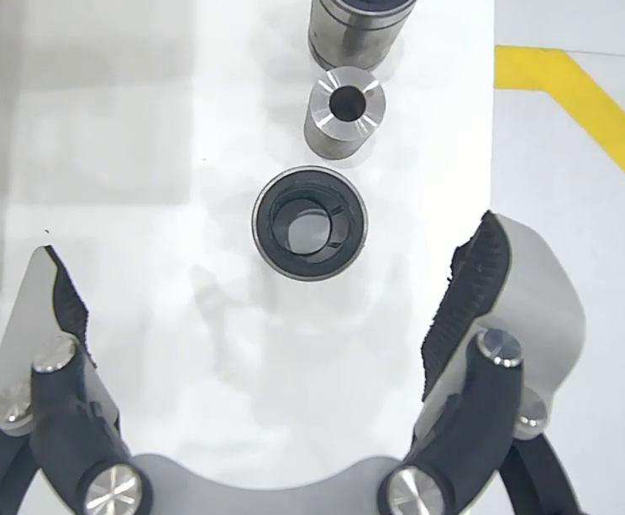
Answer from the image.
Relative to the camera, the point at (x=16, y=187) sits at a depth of 232 millimetres.
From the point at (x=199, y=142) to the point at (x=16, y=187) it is 119 millimetres.
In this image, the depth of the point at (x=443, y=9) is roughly 239 millimetres.
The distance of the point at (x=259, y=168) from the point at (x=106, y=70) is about 115 millimetres.
